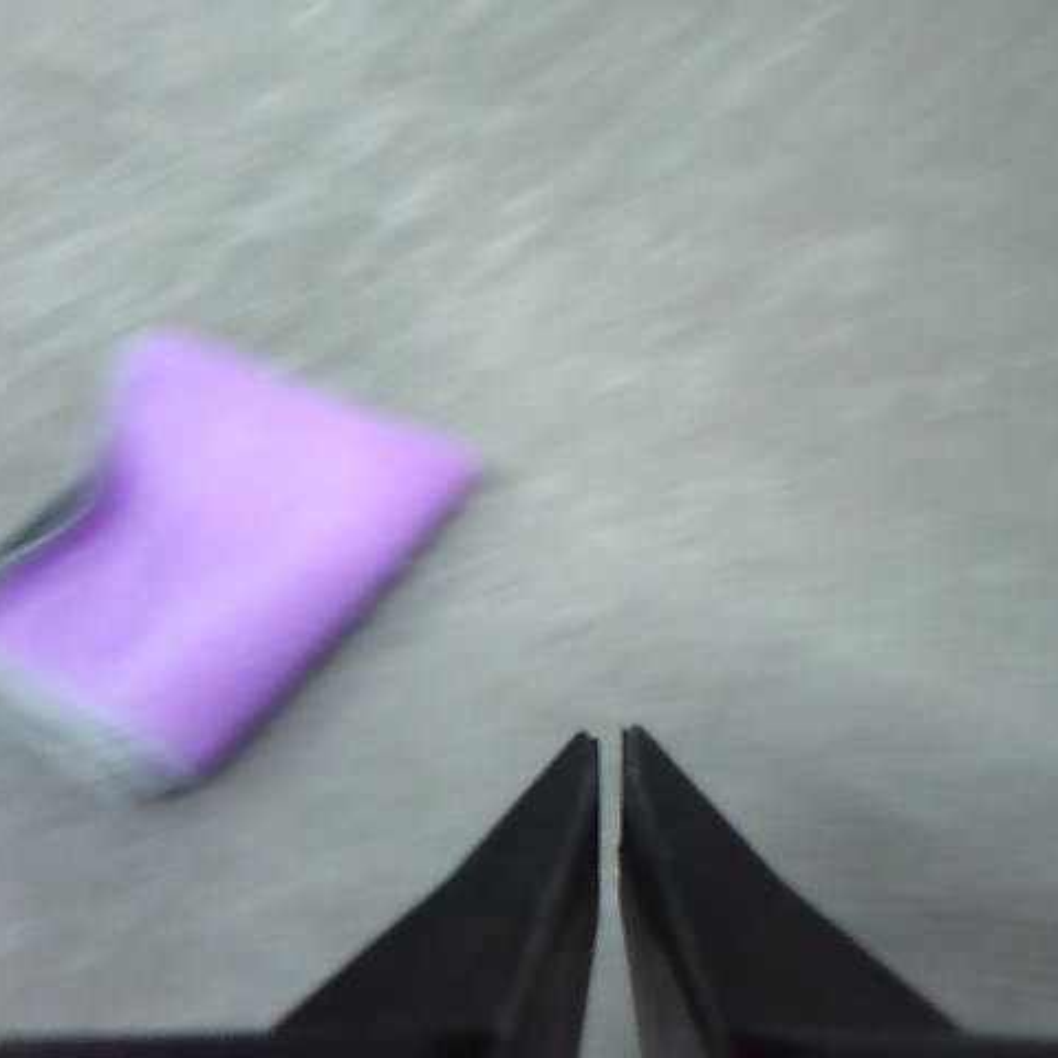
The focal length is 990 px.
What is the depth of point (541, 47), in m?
0.493
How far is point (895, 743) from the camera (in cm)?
25.0
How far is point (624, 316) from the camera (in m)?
0.362
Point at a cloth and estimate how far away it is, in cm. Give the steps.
Location: (214, 563)
Edges: (27, 730), (322, 388)
Apparent span = sqrt((322 - 27)**2 + (730 - 388)**2) = 452 px
Real span ~ 13.4 cm
Depth = focal length * real span / apparent span = 990 * 13.4 / 452 = 29.3 cm
